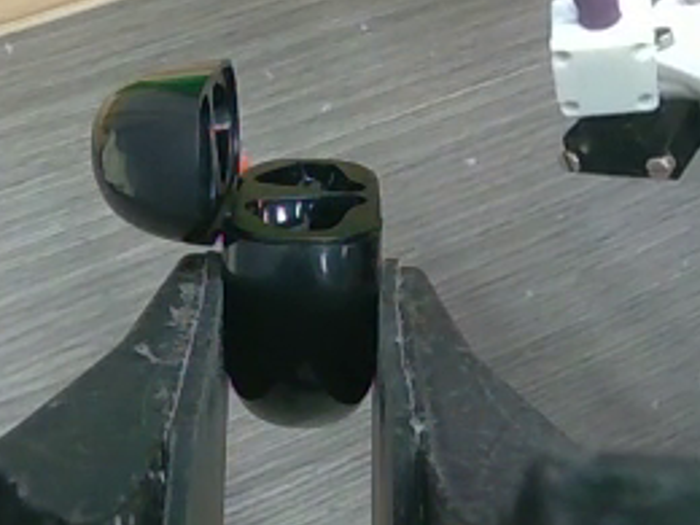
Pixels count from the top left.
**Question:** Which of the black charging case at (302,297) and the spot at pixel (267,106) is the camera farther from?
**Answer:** spot at pixel (267,106)

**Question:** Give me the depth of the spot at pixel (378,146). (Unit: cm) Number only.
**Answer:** 36.0

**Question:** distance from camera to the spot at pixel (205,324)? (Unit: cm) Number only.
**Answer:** 11.6

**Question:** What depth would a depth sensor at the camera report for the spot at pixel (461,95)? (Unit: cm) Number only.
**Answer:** 37.4

